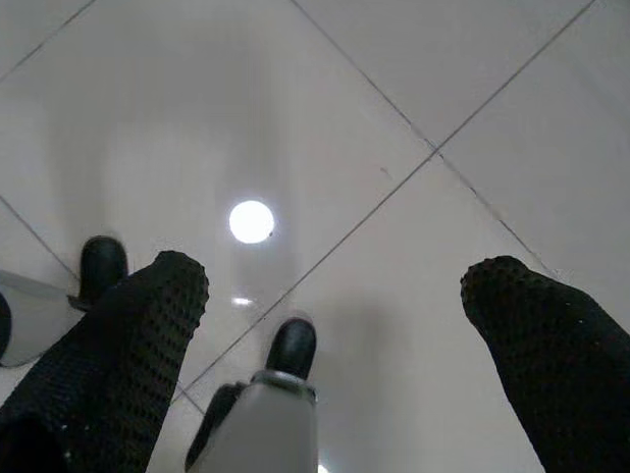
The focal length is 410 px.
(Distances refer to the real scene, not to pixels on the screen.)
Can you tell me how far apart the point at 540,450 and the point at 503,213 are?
0.66 meters

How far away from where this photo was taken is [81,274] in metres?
0.62

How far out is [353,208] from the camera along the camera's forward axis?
26.07 inches

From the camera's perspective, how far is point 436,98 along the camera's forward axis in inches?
25.88

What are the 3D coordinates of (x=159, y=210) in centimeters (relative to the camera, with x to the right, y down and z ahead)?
(-24.5, -4.0, 65.0)

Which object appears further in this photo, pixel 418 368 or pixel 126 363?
pixel 418 368

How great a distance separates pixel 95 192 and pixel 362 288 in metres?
0.45

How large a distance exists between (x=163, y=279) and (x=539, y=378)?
2.87 inches

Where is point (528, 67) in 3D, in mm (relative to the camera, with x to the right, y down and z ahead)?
(347, -274, 672)

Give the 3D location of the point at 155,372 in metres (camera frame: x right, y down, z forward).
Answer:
(-0.028, 0.024, 0.071)

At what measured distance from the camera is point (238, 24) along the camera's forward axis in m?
0.65

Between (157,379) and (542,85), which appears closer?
(157,379)

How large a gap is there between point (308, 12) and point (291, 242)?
0.37 meters

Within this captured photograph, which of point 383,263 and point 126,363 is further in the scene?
point 383,263

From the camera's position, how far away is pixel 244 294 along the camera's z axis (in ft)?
2.12

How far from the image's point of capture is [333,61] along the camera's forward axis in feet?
2.20

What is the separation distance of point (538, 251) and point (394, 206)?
0.24 meters

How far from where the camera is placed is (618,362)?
62mm

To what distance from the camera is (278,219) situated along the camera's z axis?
65.7 cm

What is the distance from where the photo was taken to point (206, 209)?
2.147ft

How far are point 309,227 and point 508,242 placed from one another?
0.32 m
